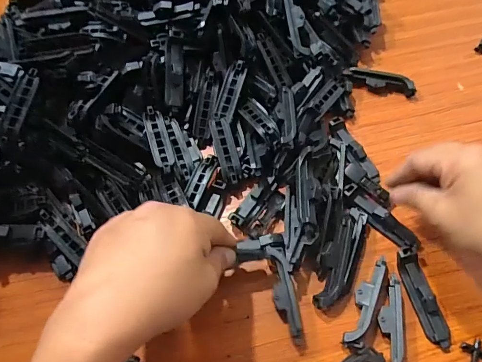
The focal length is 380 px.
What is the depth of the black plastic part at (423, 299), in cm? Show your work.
Edge pixels: (402, 249), (445, 350)
Real size ≈ 8.6 cm
Size in the image = √((445 - 402)² + (350 - 249)²) = 110 px
Depth = focal length · real size / size in the image = 380 · 8.6 / 110 = 29.7 cm
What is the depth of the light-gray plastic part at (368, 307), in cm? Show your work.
Edge pixels: (381, 257), (351, 346)
Real size ≈ 7.2 cm
Size in the image = √((381 - 351)² + (346 - 257)²) = 94 px
Depth = focal length · real size / size in the image = 380 · 7.2 / 94 = 29.1 cm
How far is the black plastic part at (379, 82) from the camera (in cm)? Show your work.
Edge pixels: (343, 75), (415, 86)
Real size ≈ 7.7 cm
Size in the image = √((415 - 343)² + (86 - 75)²) = 73 px
Depth = focal length · real size / size in the image = 380 · 7.7 / 73 = 40.1 cm
